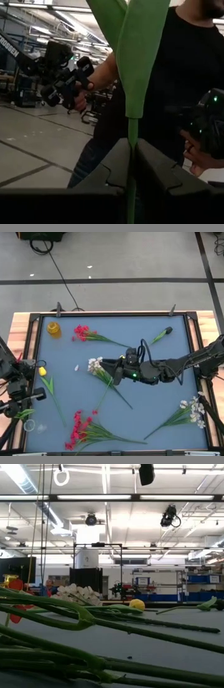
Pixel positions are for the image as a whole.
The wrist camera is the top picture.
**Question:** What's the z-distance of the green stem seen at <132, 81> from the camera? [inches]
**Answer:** 3.9 inches.

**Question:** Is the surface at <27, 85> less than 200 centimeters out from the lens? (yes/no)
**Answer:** No.

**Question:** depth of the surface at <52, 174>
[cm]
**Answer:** 240.9 centimeters.

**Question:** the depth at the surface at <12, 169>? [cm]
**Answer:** 230.9 centimeters.

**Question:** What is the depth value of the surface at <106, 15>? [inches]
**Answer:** 3.8 inches.

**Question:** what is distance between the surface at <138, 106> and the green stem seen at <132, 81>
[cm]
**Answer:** 1.3 centimeters.

